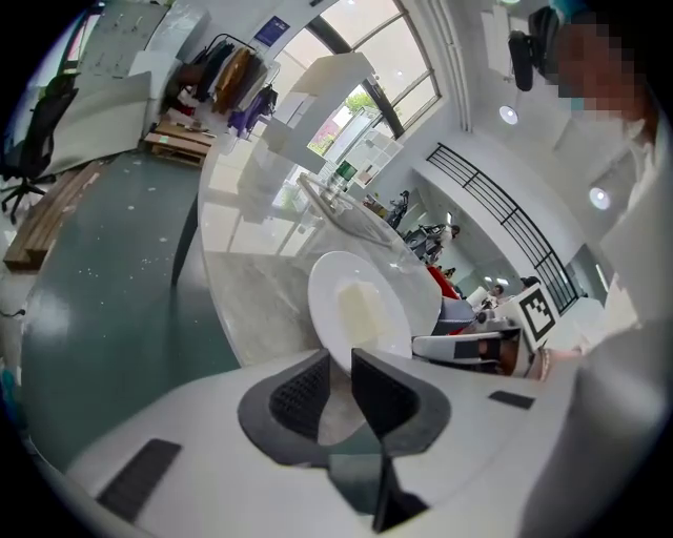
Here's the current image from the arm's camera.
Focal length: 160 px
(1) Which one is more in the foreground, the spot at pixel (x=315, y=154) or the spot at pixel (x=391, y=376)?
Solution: the spot at pixel (x=391, y=376)
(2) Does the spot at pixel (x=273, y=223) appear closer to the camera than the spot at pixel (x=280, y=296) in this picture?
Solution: nope
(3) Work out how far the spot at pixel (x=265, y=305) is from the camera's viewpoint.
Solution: about 11.1 cm
